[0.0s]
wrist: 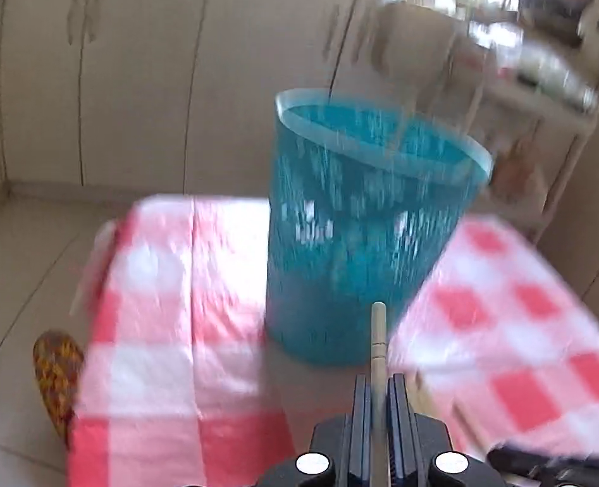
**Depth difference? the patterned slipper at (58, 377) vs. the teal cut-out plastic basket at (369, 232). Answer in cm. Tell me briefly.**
Approximately 30.8 cm.

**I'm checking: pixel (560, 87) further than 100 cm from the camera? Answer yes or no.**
No.

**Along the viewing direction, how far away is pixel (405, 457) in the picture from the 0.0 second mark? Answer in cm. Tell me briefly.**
7.3 cm from the camera.

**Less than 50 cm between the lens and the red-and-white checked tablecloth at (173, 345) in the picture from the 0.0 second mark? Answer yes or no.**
Yes.

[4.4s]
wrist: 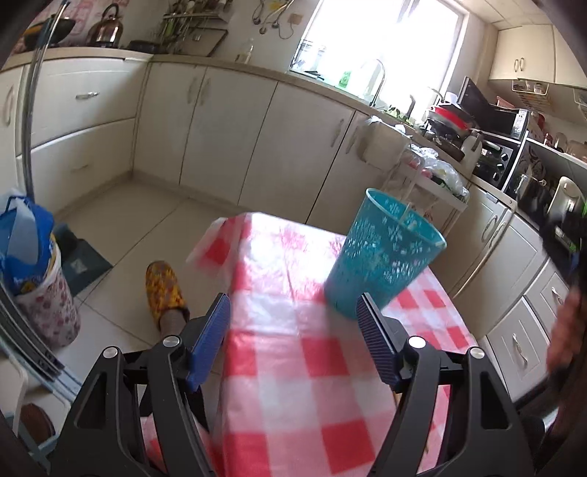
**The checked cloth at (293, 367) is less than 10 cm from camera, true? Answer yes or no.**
No.

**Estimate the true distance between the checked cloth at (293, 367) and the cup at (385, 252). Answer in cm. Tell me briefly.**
Straight line: 16.4 cm.

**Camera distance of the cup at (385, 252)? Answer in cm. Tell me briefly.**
24.6 cm or so.

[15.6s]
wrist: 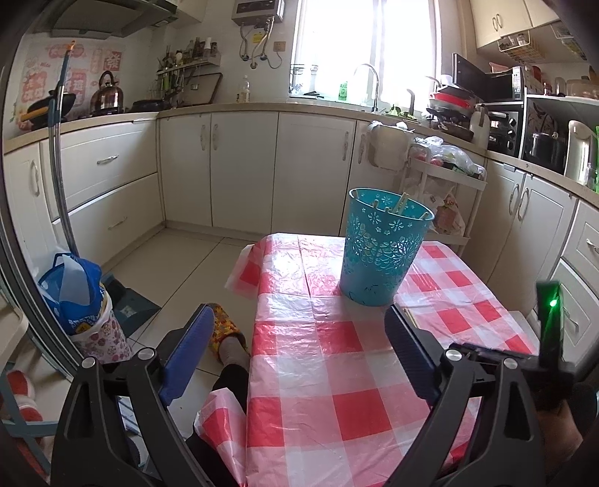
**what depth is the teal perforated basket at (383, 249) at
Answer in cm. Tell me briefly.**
29.6 cm from the camera.

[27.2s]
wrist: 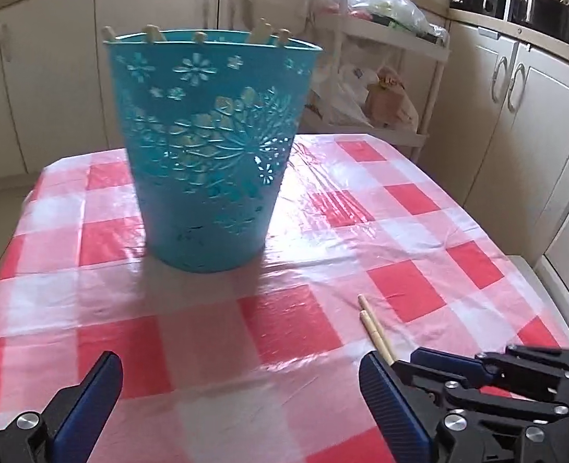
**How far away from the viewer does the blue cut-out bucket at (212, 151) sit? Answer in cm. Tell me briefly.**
Approximately 16.6 cm.

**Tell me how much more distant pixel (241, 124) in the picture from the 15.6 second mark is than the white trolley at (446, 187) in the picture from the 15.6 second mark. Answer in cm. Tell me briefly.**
Roughly 24.6 cm.

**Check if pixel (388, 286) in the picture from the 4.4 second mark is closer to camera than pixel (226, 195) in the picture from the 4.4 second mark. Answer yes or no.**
Yes.

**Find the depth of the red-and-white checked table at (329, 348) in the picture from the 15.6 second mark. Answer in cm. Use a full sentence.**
The red-and-white checked table at (329, 348) in the picture from the 15.6 second mark sits about 27.0 cm away.

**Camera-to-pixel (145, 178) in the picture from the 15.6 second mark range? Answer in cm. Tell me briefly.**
110.3 cm from the camera.

